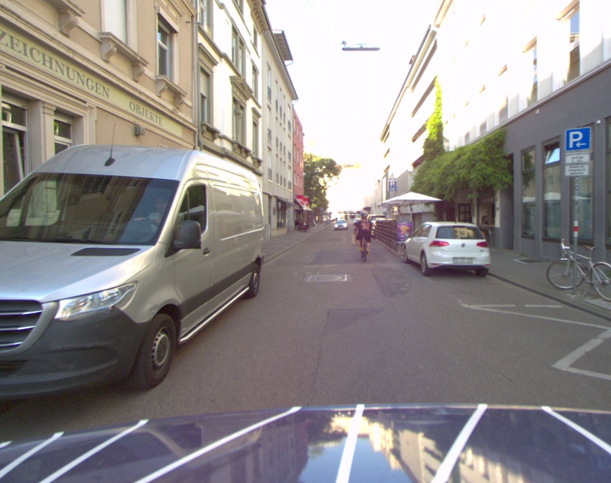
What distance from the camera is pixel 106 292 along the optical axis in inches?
129

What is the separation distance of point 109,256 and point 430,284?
7.18 metres

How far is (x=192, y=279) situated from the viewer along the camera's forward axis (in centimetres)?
450

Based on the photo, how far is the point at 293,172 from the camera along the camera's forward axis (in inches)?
1478

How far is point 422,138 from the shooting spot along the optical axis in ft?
92.7

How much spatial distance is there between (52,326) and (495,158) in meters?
14.6

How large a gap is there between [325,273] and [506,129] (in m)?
9.17

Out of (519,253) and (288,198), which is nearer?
(519,253)

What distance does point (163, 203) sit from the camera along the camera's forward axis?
504 centimetres

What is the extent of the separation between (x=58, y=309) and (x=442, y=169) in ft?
55.1

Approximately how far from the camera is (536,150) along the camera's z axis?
10872 mm

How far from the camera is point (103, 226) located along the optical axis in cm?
512

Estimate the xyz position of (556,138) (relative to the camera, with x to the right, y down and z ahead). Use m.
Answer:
(7.60, -3.09, 9.71)

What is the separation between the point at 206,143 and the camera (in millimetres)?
14849

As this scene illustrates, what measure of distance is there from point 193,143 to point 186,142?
49 cm

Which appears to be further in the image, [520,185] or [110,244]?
[520,185]

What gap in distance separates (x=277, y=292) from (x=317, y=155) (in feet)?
187

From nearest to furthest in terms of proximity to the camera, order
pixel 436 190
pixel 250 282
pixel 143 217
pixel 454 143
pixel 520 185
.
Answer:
1. pixel 143 217
2. pixel 250 282
3. pixel 520 185
4. pixel 436 190
5. pixel 454 143

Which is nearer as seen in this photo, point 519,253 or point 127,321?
point 127,321

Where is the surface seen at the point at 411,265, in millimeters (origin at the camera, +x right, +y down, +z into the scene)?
(3622, 810, 11792)

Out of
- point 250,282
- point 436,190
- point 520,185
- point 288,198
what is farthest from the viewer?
point 288,198

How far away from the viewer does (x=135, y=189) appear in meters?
4.28

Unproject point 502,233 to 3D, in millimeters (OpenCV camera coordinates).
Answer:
(8258, -322, 13921)
